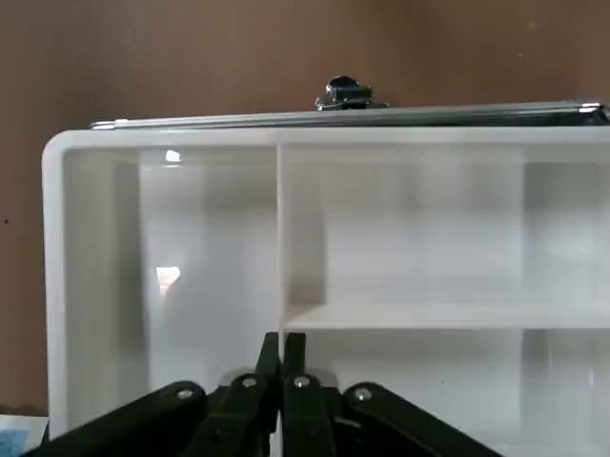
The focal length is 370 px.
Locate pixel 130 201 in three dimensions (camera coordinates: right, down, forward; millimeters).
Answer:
(-77, -14, 160)

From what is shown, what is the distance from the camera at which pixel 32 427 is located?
27.0cm

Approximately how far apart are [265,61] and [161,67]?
7.9 cm

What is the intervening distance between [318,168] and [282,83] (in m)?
0.152

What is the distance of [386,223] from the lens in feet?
0.543

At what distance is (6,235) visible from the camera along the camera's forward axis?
0.895 feet

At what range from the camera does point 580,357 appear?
16.8cm

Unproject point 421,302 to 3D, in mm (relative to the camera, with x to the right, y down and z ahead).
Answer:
(52, 31, 167)

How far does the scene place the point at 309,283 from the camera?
6.54 inches

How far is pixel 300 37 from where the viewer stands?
284mm

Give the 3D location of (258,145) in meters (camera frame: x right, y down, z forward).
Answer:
(-0.018, -0.033, 0.137)

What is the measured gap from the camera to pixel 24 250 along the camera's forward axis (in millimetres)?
273

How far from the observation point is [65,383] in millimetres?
134

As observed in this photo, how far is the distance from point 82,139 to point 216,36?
18.9 centimetres

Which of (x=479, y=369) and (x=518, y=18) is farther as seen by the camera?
(x=518, y=18)

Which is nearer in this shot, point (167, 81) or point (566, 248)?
point (566, 248)

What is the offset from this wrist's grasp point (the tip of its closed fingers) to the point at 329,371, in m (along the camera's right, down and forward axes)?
(0.019, 0.012, 0.012)

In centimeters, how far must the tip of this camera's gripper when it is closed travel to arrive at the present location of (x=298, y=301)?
2.3

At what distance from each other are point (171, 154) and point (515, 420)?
0.636ft

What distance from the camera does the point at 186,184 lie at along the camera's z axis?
16.1 cm

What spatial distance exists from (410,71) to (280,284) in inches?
8.52

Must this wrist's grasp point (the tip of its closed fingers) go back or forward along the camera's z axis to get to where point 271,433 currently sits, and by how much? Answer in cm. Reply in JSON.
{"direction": "back", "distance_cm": 3.6}

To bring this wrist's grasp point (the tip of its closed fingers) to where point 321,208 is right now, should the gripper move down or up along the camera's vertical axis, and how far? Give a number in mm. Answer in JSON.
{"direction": "up", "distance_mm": 62}

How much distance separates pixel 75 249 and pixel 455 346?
0.539ft
